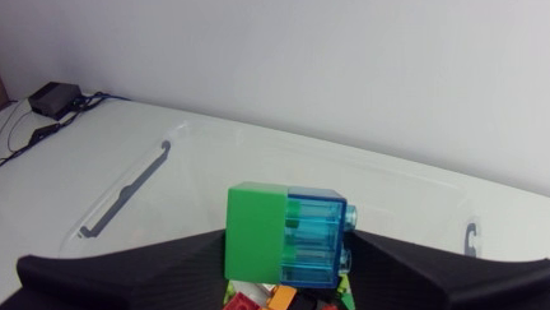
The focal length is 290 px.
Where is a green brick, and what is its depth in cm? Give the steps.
Position in the image: (256, 235)
Endpoints: (227, 230), (283, 234)
Span in the image = sqrt((283 - 227)^2 + (234 - 230)^2) = 56 px
Real span ≈ 2.1 cm
Distance = focal length * real span / span in the image = 290 * 2.1 / 56 = 10.9 cm
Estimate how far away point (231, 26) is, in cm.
46.5
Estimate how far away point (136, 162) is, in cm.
23.6
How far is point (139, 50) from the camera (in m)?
0.564
